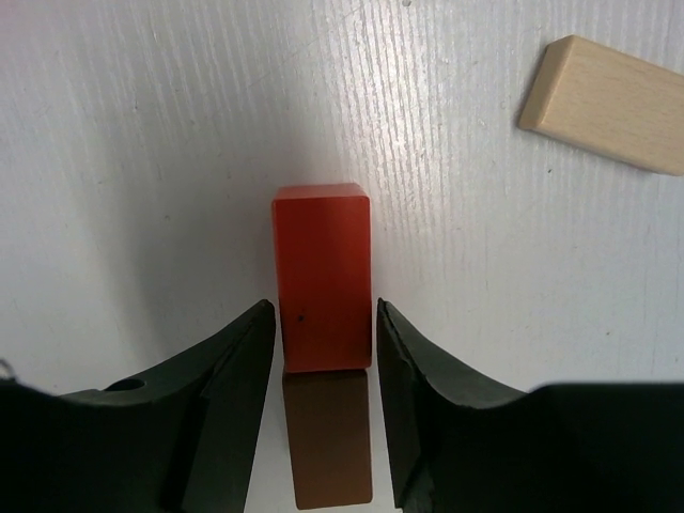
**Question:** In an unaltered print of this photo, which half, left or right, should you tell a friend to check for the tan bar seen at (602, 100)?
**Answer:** right

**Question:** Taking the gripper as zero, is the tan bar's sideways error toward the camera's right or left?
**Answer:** right

